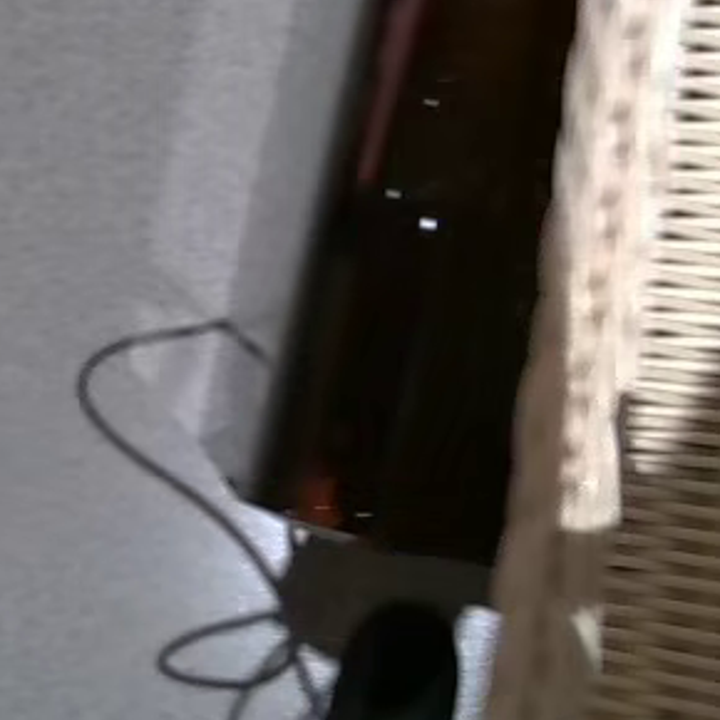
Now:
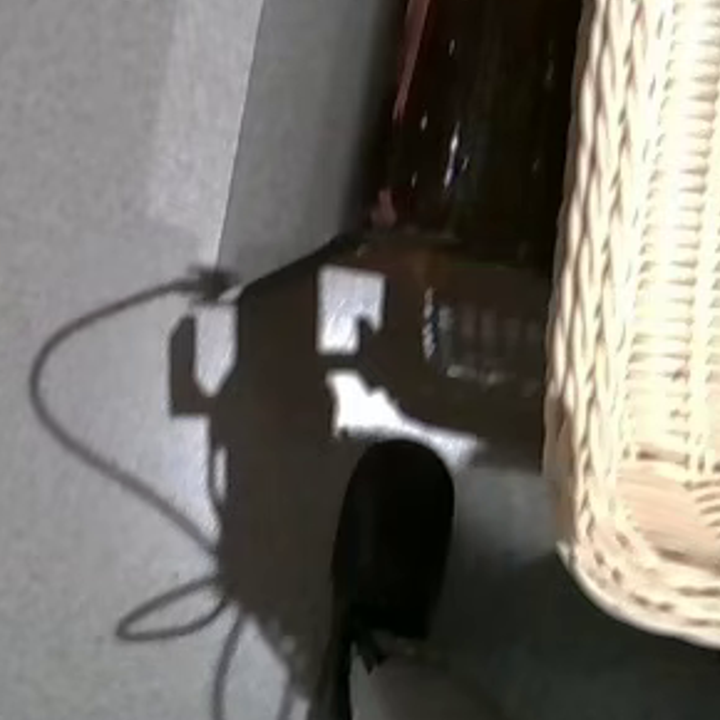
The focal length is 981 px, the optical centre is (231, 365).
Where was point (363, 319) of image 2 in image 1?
hidden
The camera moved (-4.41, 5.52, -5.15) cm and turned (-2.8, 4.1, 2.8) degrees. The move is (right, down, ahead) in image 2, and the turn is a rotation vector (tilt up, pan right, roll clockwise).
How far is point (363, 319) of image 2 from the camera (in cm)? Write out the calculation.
Same point in image 1: hidden, so can't triangulate
Estimated depth ≈ 59.9 cm
